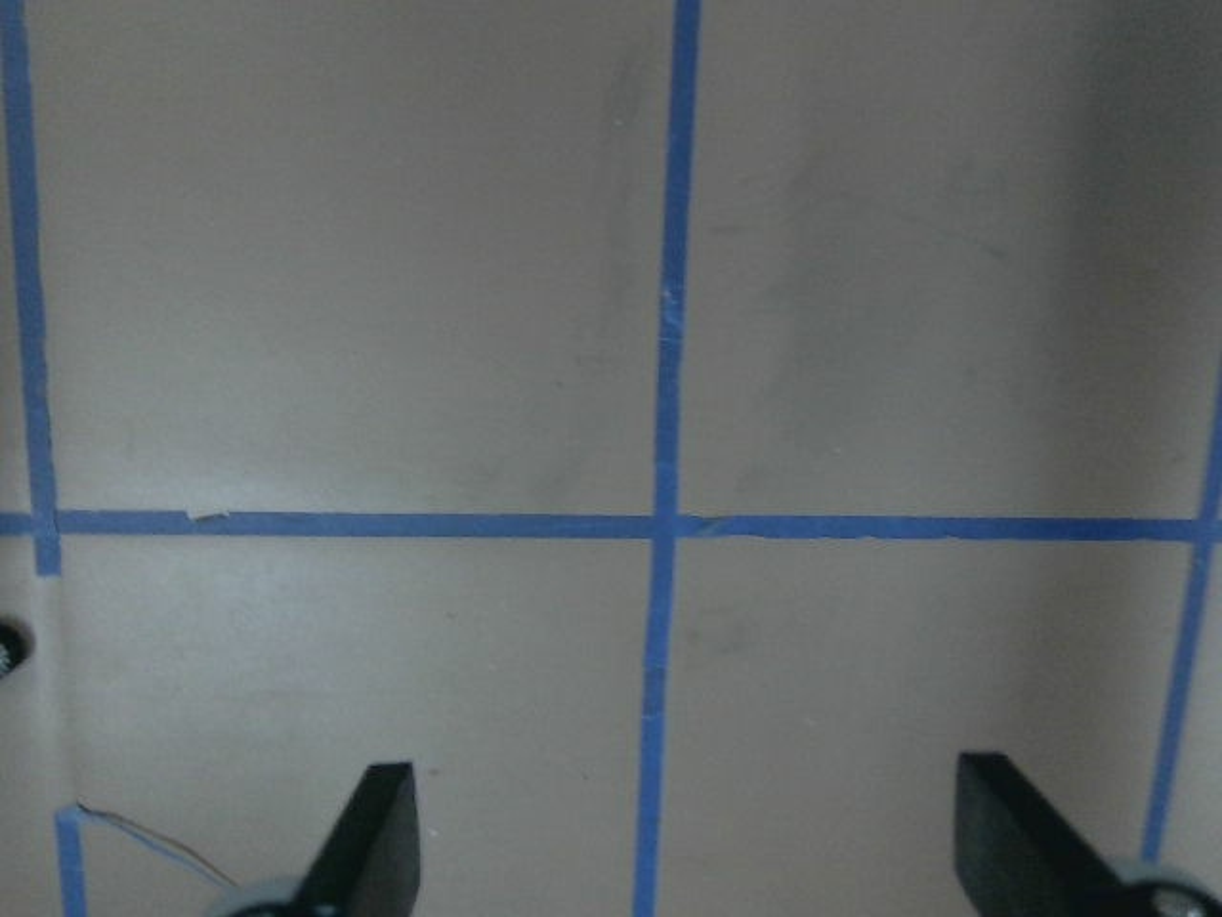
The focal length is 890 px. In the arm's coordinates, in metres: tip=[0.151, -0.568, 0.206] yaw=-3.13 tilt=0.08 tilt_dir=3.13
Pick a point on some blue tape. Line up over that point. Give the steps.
Blue tape: pixel (14, 48)
Spot straight below the gripper: (609, 548)
Offset right in the picture ≈ -0.212 m
Offset up in the picture ≈ 0.194 m
Picture right, in the arm's axes = (cos(yaw), sin(yaw)) = (cos(-3.13), sin(-3.13)) = (-1.000, -0.012)
Picture up, in the arm's axes = (-sin(yaw), cos(yaw)) = (0.012, -1.000)
Move = offset right × picture right + offset up × picture up = -0.212 × (-1.000, -0.012) + 0.194 × (0.012, -1.000) = (0.214, -0.191) m
Target = tip + move = (0.151, -0.568) + (0.214, -0.191) = (0.365, -0.759) m
Distance to move = √(0.214² + (-0.191)²) = 0.287 m
Lined up before moving (within 0.02 m)? 0.287 ≥ 0.02, so no
